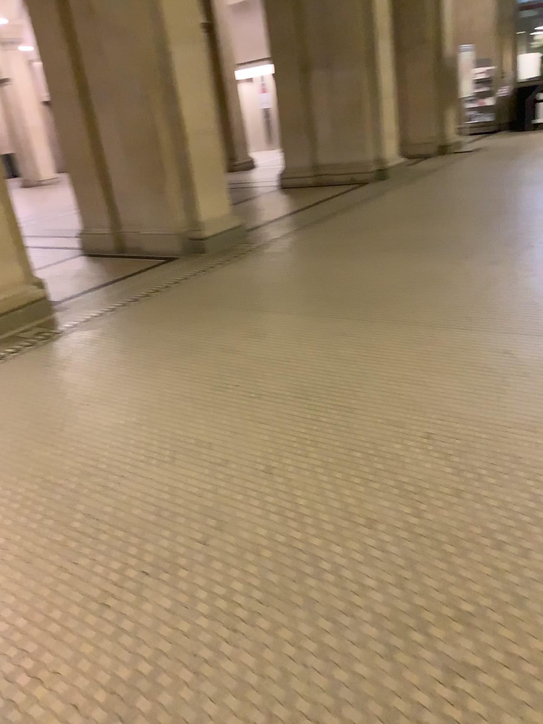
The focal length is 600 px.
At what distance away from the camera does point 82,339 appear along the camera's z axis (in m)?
4.23

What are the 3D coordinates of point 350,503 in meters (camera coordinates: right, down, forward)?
(0.29, 0.53, 2.13)

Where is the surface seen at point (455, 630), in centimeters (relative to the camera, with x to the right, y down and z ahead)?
(49, 73, 158)

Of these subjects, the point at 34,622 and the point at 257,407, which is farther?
the point at 257,407

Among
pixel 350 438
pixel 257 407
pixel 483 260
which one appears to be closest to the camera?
pixel 350 438

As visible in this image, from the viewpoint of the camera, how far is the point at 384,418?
8.67ft

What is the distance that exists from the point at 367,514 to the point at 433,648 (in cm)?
56

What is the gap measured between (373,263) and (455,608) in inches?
143

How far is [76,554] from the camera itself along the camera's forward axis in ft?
6.80

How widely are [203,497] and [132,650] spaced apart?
0.69 m

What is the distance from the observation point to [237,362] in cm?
346

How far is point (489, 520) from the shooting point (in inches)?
76.5

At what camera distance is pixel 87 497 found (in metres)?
2.39

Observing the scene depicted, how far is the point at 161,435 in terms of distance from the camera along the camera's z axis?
2.78 meters

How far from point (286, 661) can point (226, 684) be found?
6.3 inches

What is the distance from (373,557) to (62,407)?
201 cm

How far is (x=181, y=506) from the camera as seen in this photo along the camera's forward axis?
2246mm

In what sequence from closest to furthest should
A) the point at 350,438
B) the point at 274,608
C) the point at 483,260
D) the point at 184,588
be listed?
the point at 274,608, the point at 184,588, the point at 350,438, the point at 483,260

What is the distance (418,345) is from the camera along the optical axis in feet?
10.9

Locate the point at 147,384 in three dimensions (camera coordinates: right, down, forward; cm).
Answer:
(-69, 17, 334)

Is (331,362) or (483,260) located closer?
(331,362)

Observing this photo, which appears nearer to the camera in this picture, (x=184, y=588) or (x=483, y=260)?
(x=184, y=588)

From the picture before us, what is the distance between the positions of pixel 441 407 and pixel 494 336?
858mm
